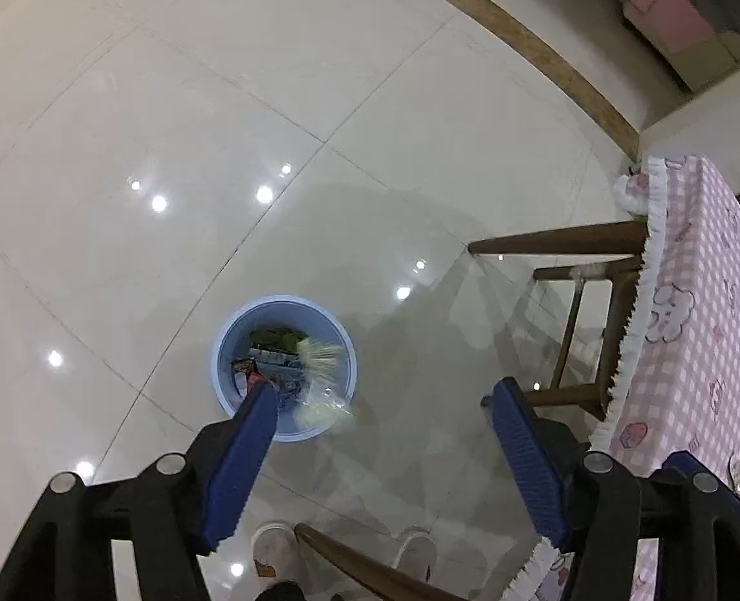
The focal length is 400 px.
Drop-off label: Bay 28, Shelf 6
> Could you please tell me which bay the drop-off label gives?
The label gives Bay 28.
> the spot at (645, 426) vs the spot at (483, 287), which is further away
the spot at (483, 287)
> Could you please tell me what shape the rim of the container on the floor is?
The rim of the container is round.
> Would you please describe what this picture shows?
A gripper's dark jaws with blue pads are held above a shiny tiled floor, where a blue bin with some rubbish in it stands near wooden furniture legs and a pink and white checked cloth, with a person's shoes at the bottom edge.
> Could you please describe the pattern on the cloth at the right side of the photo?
The cloth has a pink and white checked pattern with small cartoon-like designs on it.
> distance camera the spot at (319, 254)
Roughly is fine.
0.95 meters
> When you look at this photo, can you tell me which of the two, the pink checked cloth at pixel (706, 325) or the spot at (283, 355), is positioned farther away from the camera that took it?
the spot at (283, 355)
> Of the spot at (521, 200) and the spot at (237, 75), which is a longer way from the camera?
the spot at (521, 200)
